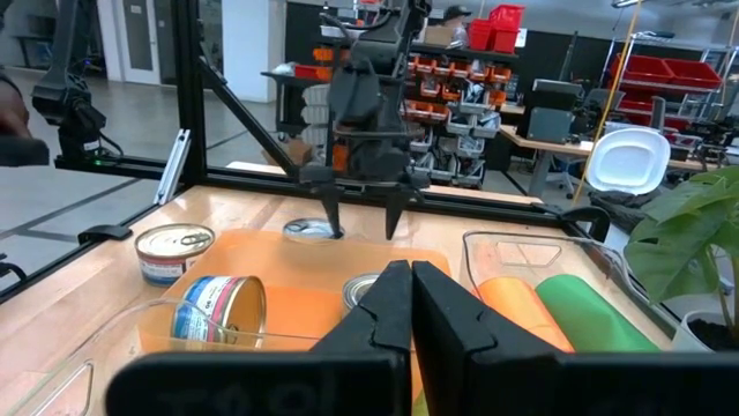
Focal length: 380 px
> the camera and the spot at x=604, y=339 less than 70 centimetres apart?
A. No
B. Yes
B
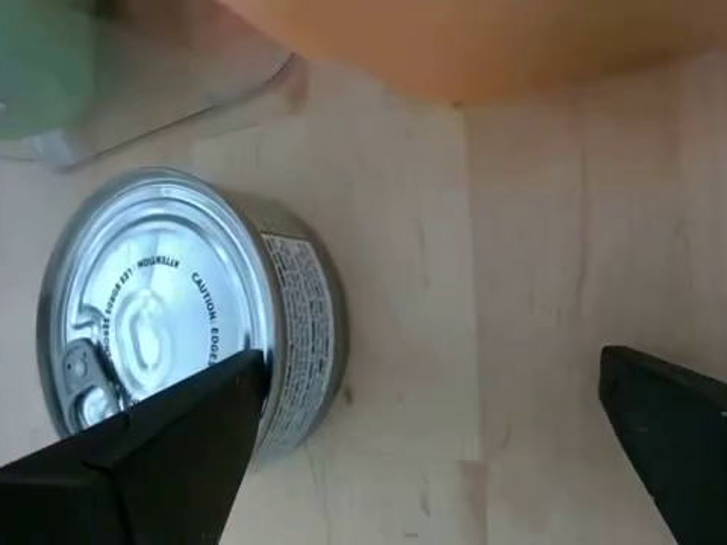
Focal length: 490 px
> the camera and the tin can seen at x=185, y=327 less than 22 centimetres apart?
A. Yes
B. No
A
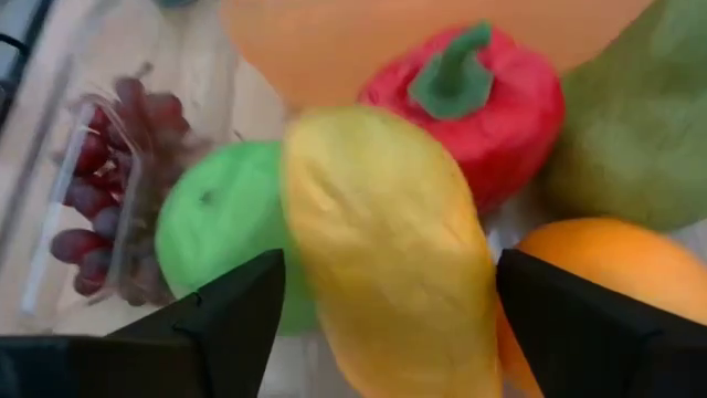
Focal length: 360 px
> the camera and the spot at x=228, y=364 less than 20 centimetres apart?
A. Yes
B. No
A
